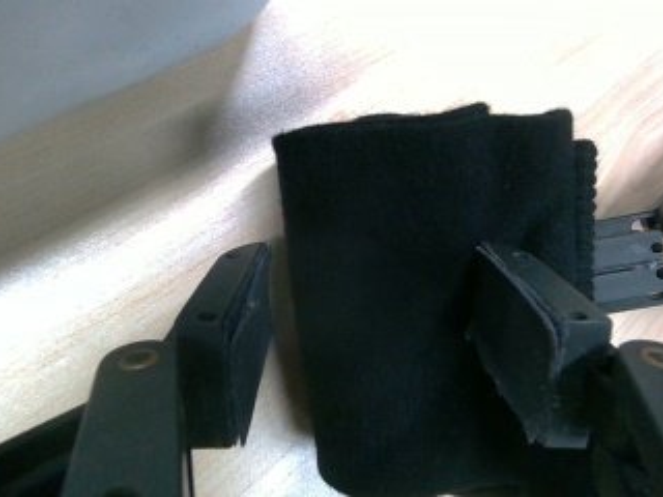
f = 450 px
farther from camera: pixel (645,315) or pixel (390,230)?
pixel (645,315)
depth of the cloth @ (388,208)
[centimeters] Digits only.
8.6
In this picture, how far from the camera is pixel (498,280)? [centimeters] Digits only.
8.3
Based on this photo, what's the distance between pixel (274,85) and pixel (150,264)? [centimeters] Digits only.
5.6
What's the 3D distance the cloth @ (388,208) to pixel (645,315)? [centimeters] Digits only.
15.1
Find the distance between pixel (440,386) and the camera. [centimeters] Digits only.
9.3
the depth at pixel (150,264)? [centimeters] Digits only.
10.6
